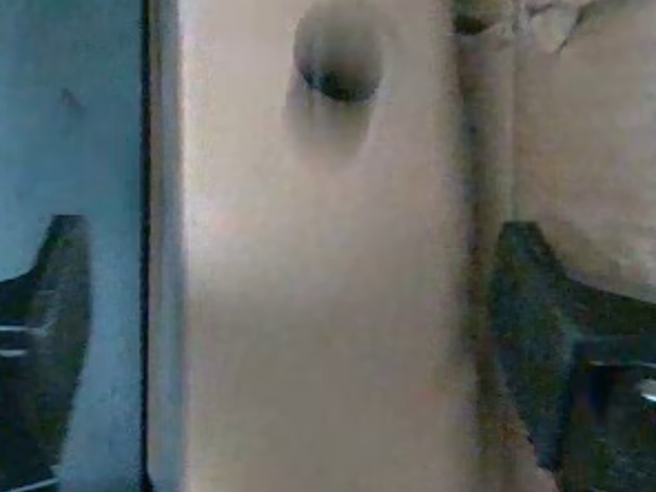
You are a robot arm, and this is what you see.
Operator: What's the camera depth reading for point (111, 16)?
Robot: 279 millimetres
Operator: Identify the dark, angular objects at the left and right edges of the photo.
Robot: The gripper's fingers
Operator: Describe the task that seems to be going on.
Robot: The robot seems to be reaching toward a beige panel with a round feature on it, though the exact goal isn't clear.
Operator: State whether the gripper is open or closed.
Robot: The gripper is open.
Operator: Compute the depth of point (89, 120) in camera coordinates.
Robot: 282 millimetres
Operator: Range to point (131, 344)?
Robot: 296 millimetres
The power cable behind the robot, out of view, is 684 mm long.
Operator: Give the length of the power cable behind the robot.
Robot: 684 mm
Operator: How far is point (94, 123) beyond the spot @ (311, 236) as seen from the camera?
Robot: 125 millimetres
